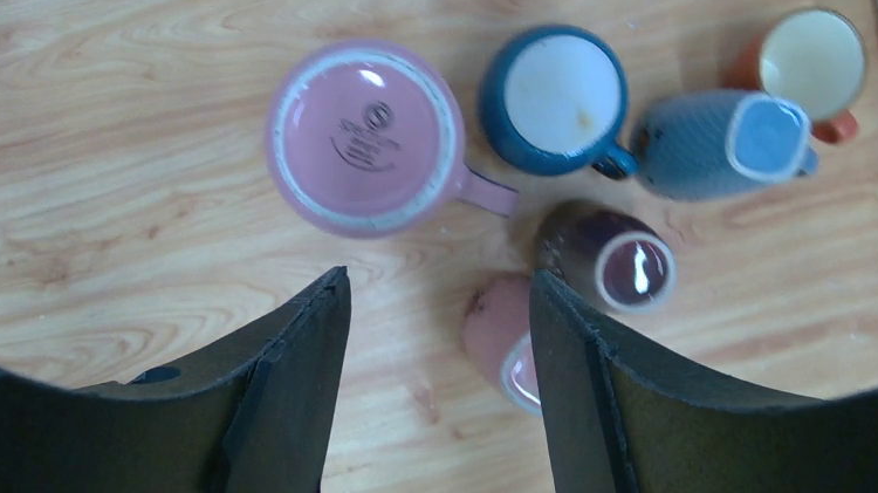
Query: Would moving the gripper 5 inches in its pointing direction leave it still before the pink dotted mug @ [363, 123]? Answer yes or no.
Result: No.
Query: In which direction and by how much should the end effector translate sideways to align with the blue mug @ [553, 89]? Roughly is fine. Tell me briefly.
Result: 2 inches to the right, roughly.
Query: What is the remaining forward travel for the fingers to reach the blue mug @ [553, 89]? Roughly is fine. Tell me briefly.
Result: Around 6 inches forward.
Query: Relative to the hand, does the pink dotted mug @ [363, 123] fall on the left or right? Answer in a sentence.
Result: It's left for the pink dotted mug @ [363, 123].
